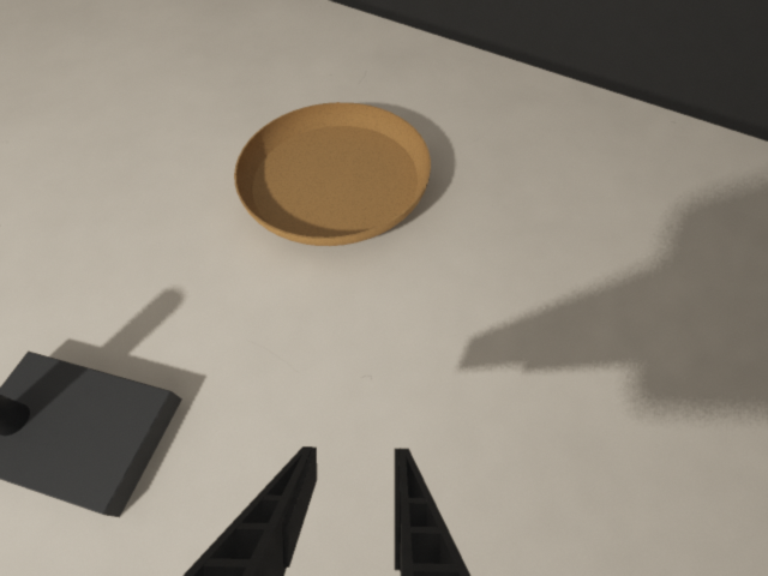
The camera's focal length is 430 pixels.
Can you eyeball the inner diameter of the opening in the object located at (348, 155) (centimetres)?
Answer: 11 cm
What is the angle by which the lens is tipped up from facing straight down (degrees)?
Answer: 32 degrees
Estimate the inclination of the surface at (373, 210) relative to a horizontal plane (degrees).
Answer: 0 degrees
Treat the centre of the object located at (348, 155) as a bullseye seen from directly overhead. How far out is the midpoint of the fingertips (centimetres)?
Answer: 16 cm
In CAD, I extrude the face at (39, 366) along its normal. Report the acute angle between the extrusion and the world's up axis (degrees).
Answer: 0 degrees
